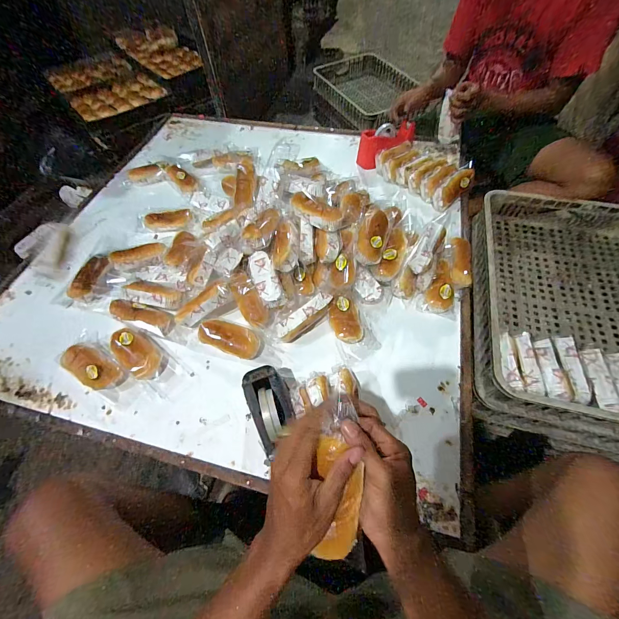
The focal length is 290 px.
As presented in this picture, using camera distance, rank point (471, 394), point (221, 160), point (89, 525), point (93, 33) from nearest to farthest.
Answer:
point (89, 525), point (471, 394), point (221, 160), point (93, 33)

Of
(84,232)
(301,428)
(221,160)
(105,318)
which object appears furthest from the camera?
(221,160)

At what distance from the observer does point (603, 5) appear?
0.708m

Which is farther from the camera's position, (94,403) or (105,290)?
(105,290)

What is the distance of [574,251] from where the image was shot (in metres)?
0.804

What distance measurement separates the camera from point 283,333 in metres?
0.645

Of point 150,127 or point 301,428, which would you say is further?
point 150,127

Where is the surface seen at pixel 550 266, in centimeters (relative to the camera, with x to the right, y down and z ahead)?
(64.8, -11.6, 78.7)

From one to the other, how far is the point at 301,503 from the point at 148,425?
0.456 metres

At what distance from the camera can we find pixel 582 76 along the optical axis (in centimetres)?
79.7

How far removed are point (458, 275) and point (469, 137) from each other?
0.650 metres

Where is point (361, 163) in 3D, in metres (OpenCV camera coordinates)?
(0.176, -0.494, 0.992)

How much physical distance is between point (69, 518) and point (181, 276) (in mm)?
513

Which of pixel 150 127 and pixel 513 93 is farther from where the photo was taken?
pixel 150 127

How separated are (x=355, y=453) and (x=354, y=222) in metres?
0.562

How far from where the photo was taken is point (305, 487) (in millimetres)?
290

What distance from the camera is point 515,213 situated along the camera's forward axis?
0.848 metres

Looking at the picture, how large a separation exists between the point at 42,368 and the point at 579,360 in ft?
3.778

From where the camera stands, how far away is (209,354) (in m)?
0.680

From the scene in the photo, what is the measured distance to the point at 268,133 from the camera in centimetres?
114.1

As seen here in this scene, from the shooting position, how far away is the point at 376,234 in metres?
0.666

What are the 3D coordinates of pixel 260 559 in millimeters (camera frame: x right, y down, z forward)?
(-50, 253, 296)

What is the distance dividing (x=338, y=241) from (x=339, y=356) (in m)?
0.263
